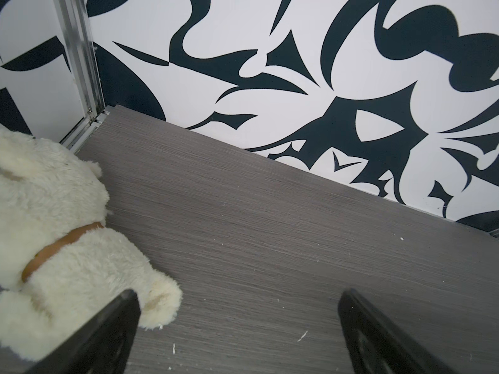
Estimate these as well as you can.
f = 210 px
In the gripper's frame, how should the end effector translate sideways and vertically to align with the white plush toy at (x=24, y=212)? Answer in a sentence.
Move 20.1 centimetres to the left and 2.7 centimetres down.
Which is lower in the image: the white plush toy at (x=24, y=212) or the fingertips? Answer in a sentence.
In the image, the fingertips appear lower than the white plush toy at (x=24, y=212).
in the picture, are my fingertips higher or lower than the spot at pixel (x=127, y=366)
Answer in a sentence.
In the picture, the fingertips appear higher than the spot at pixel (x=127, y=366).
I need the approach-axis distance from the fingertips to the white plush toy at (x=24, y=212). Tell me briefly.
10.6 centimetres in the pointing direction.
